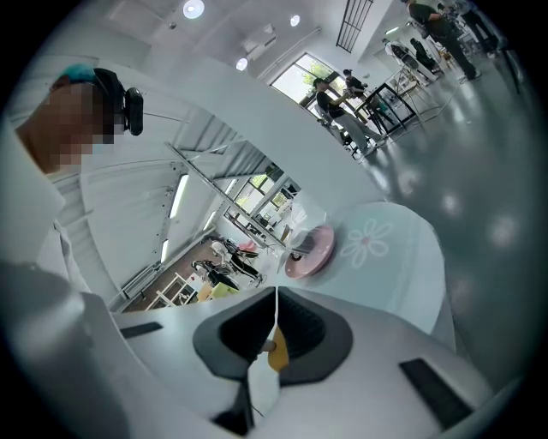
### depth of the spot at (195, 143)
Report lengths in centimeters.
Approximately 101.3 centimeters

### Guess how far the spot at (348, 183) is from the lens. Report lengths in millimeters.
Approximately 509 millimeters

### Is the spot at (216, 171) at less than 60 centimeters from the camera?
No

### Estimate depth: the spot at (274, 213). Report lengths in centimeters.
Approximately 483.5 centimeters

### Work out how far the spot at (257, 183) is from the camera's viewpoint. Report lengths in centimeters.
Approximately 448.5 centimeters

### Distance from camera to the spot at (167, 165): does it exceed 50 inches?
Yes

